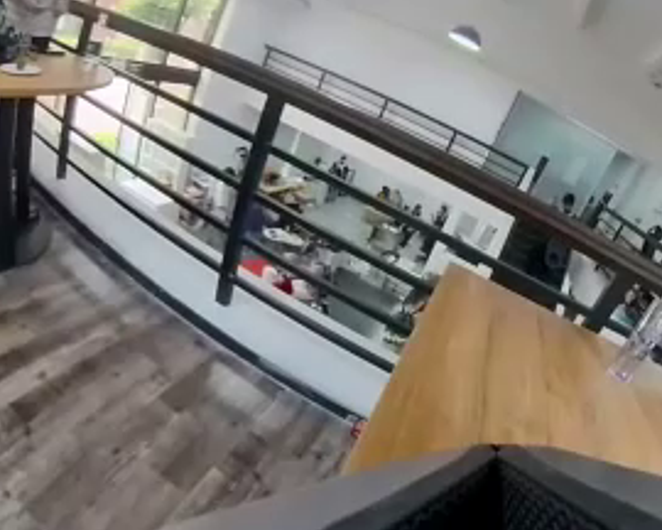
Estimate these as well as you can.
### Estimate depth: the spot at pixel column 621, row 168. [m]
4.88m

### How far away from the viewer does the spot at pixel column 310, row 263 sit? [m]
5.86m

### What's the depth of the spot at pixel column 562, row 406 in this frame? [m]
0.51m

### I want to know how far the spot at pixel column 219, row 357 is from the camera. [m]
1.44m

### Calculate the distance from the spot at pixel column 219, row 357 to the spot at pixel column 562, row 406. [m]
1.22m

### How far does the spot at pixel column 248, row 384 lie from the point of view of this shot? [m]
1.37m

